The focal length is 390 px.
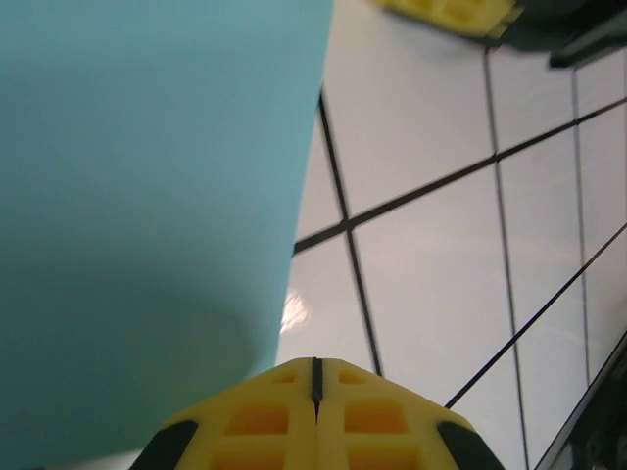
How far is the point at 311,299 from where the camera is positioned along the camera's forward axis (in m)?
0.124

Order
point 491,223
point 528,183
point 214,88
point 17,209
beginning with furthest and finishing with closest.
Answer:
point 528,183 → point 491,223 → point 214,88 → point 17,209

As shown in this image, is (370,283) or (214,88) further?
(370,283)

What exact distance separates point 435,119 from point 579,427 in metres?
0.274

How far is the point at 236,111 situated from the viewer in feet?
0.340

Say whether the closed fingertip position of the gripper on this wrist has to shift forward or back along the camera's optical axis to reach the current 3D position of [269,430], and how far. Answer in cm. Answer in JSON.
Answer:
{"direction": "back", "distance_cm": 2.0}

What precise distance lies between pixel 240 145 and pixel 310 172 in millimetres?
24

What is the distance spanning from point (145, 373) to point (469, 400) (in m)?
0.158

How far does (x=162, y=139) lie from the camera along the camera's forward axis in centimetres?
9.3

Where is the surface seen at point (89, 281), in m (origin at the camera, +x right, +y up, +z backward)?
(-0.050, -0.010, -0.086)

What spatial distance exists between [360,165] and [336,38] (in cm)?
4.1

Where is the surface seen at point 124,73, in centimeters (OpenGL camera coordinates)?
(-4.2, 3.7, -8.7)

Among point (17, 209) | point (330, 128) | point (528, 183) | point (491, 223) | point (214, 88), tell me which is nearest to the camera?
point (17, 209)

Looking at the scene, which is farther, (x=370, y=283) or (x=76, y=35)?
(x=370, y=283)

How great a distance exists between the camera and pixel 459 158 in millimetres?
167

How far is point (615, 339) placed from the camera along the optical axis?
12.77 inches

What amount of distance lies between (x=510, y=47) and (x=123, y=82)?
108mm

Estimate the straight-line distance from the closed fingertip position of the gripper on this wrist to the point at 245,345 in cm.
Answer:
2.7

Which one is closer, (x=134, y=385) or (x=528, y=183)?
(x=134, y=385)

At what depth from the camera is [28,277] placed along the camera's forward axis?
79 millimetres

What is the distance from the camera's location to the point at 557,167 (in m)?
0.229

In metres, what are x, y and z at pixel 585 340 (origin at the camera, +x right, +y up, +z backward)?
(0.200, -0.075, -0.280)

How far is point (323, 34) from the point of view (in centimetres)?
11.9

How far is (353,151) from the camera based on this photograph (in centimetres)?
13.0

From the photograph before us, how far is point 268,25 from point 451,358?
0.501 feet

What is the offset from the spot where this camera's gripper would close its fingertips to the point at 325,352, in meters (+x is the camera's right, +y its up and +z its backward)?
(0.003, -0.004, -0.036)

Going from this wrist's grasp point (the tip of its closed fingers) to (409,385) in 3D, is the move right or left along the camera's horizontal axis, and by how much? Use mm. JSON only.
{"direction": "right", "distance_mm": 38}
